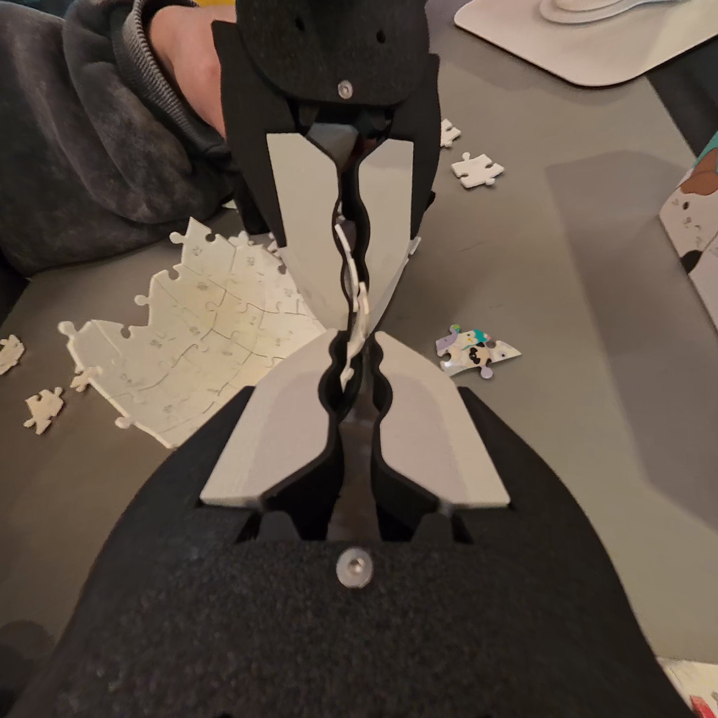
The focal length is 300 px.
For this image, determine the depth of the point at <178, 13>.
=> approx. 15.7 cm
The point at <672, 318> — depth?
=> approx. 14.9 cm
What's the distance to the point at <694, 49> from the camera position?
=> approx. 22.1 cm
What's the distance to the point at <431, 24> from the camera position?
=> approx. 33.9 cm
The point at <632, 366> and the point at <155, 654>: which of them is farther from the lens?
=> the point at <632, 366>
